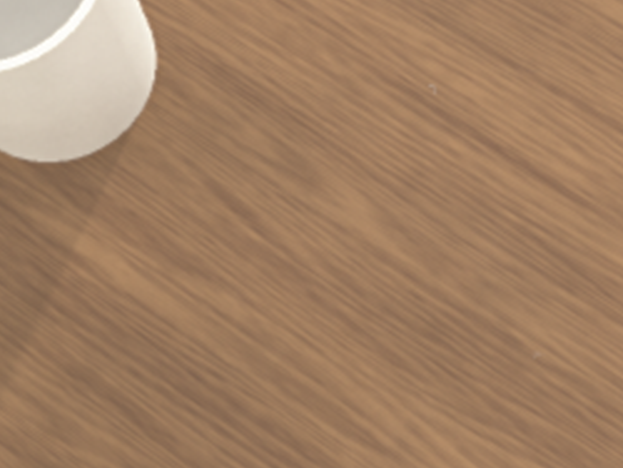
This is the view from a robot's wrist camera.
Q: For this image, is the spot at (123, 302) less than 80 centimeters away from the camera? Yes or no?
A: yes
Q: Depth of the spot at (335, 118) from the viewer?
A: 40.5 centimeters
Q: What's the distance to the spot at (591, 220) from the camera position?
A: 39.4 centimeters
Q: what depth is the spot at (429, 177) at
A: 39.9 centimeters
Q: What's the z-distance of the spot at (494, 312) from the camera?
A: 38.8 centimeters
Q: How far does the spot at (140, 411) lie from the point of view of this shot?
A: 38.3 centimeters
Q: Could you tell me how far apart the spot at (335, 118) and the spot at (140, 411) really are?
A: 12.7 centimeters
